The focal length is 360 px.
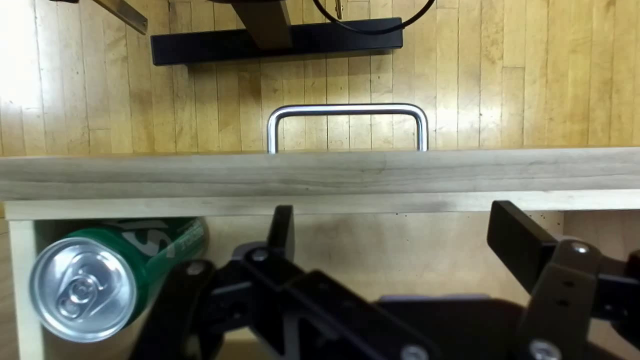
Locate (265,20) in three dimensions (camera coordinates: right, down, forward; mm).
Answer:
(-108, -289, 678)

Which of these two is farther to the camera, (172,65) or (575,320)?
(172,65)

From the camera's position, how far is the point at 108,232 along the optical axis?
0.590 feet

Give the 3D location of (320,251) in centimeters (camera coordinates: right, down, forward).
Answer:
(-0.2, 5.9, 28.5)

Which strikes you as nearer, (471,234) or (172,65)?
(471,234)

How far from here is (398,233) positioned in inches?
11.16

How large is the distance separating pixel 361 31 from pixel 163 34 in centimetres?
52.0

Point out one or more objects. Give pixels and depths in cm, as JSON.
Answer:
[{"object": "green can", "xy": [82, 292], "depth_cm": 17.1}]

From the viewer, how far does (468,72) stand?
3.147 feet

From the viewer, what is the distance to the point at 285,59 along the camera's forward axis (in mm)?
938

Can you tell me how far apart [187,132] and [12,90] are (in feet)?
1.557

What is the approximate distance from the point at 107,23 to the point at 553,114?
1.199 m

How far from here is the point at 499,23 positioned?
0.951 meters

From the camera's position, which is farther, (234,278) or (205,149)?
(205,149)

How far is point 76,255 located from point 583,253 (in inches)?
8.02

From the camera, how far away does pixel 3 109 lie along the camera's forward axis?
3.196ft

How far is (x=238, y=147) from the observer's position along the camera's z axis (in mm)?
978

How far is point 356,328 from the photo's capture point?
76 millimetres
